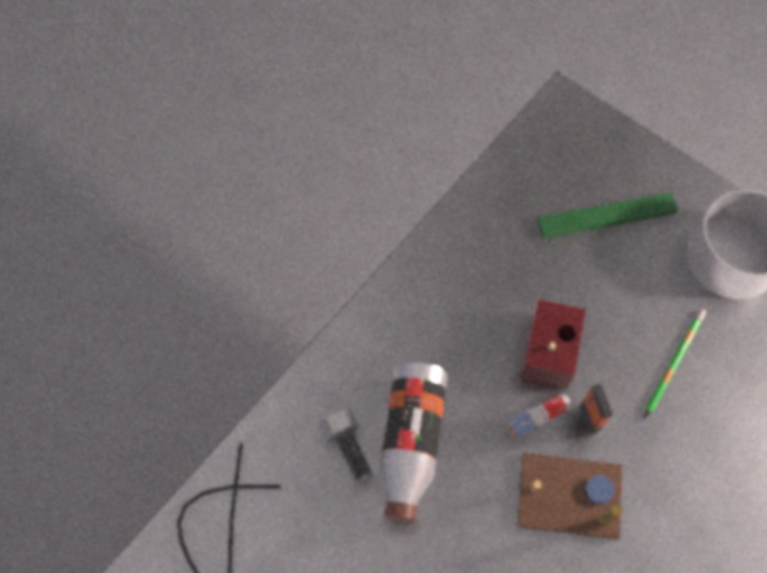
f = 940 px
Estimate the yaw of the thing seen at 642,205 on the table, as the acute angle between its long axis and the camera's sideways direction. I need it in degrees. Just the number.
12
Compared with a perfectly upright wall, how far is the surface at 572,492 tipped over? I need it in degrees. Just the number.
90
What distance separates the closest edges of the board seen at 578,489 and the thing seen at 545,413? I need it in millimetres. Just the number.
15
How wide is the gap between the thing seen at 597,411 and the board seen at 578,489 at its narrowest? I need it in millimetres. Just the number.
27
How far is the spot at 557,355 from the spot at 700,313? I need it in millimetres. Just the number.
171
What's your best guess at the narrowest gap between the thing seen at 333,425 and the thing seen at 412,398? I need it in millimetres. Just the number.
6
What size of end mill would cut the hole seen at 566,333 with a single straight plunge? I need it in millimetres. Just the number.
19
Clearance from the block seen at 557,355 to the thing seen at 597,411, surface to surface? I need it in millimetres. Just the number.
22
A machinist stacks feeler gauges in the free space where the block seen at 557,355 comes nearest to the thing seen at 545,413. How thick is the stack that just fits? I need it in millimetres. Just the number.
10
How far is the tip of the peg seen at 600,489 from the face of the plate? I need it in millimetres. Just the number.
7
